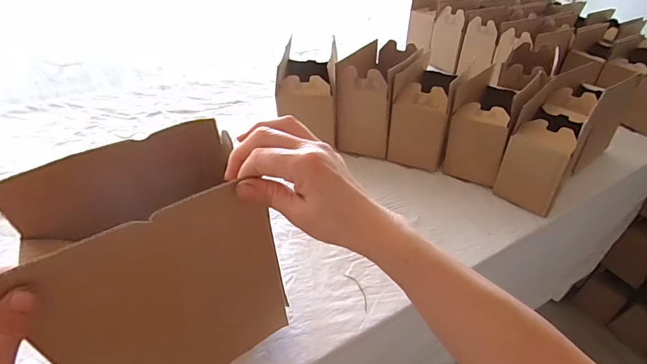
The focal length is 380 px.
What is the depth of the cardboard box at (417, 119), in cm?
80.5
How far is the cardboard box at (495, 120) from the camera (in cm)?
81.6
